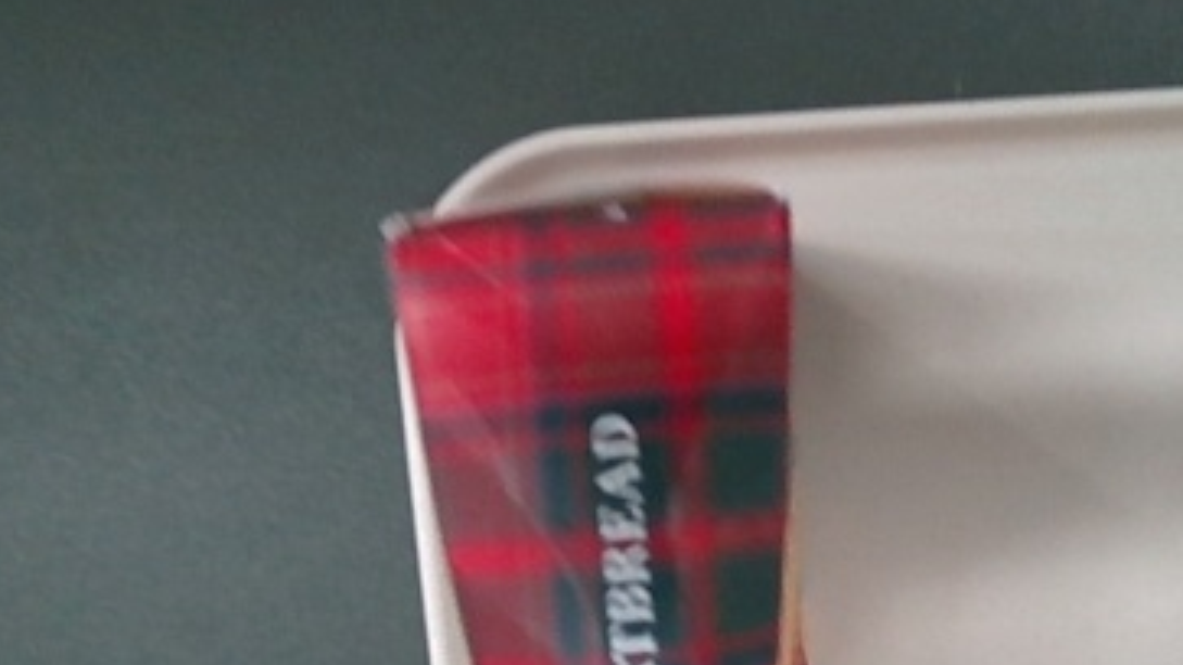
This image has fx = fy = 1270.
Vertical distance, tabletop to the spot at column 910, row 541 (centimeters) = 0
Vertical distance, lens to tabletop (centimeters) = 23
